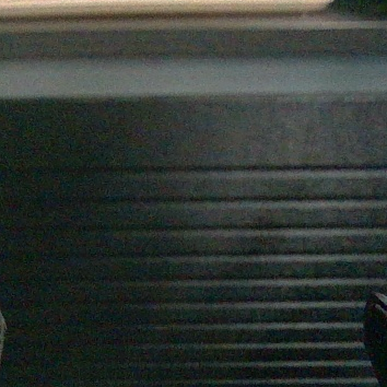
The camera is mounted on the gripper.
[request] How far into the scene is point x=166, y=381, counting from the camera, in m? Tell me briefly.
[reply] Point x=166, y=381 sits 0.373 m from the camera.
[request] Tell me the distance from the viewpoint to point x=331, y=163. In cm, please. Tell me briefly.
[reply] In this image, the depth of point x=331, y=163 is roughly 30.4 cm.
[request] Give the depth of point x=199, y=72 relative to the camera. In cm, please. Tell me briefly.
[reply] Point x=199, y=72 has a depth from the camera of 27.7 cm.
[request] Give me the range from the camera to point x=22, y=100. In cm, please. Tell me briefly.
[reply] Point x=22, y=100 has a depth from the camera of 26.5 cm.
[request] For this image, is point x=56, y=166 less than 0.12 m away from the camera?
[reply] No.
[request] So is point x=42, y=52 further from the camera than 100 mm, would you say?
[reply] Yes.
